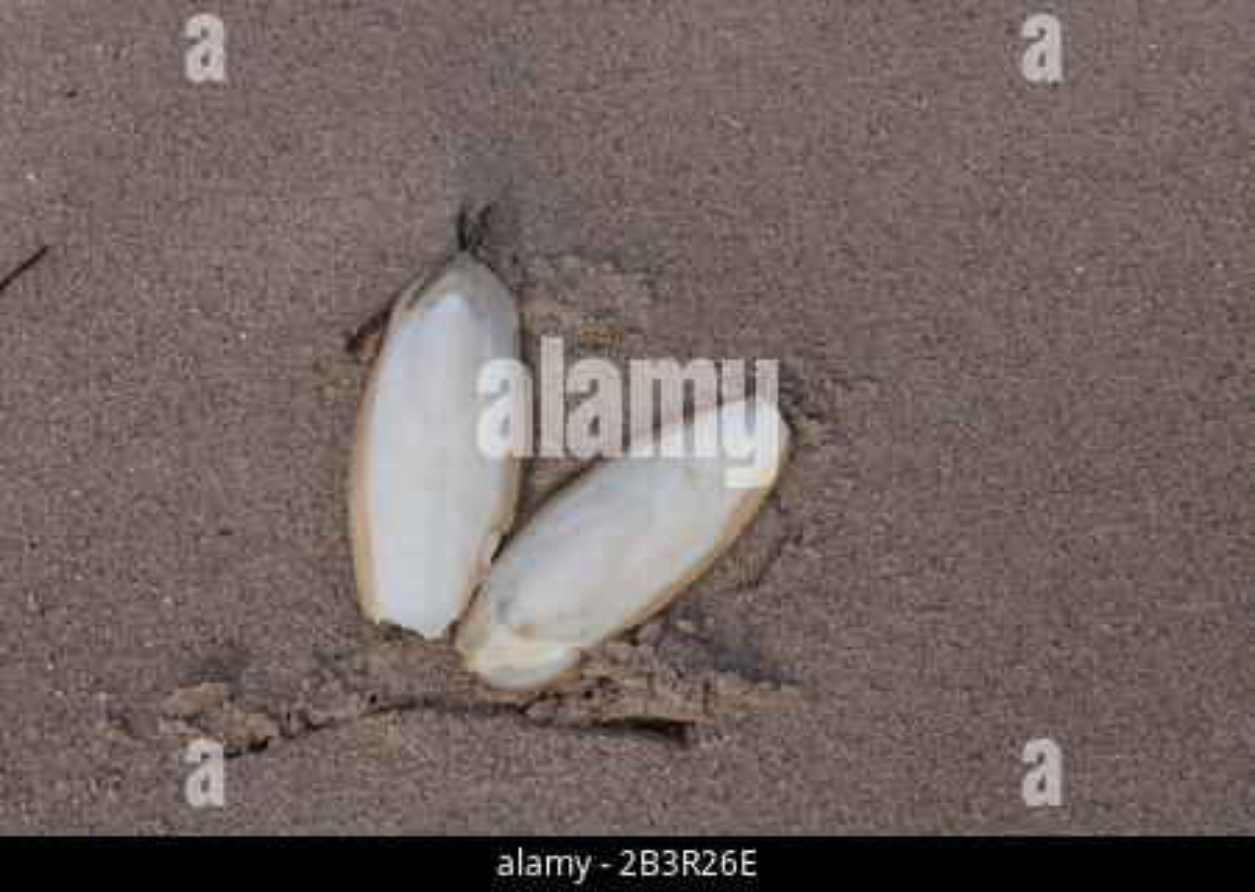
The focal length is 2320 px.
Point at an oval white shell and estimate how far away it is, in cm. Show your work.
Location: (430, 452)
Endpoints: (408, 628), (458, 257)
Apparent span = √((458 − 408)² + (628 − 257)²) = 374 px
Actual span ≈ 13.8 cm
Distance = focal length × actual span / apparent span = 2320 × 13.8 / 374 = 85.6 cm
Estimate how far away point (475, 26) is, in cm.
91.9
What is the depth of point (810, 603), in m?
0.863
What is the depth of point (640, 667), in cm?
85.1
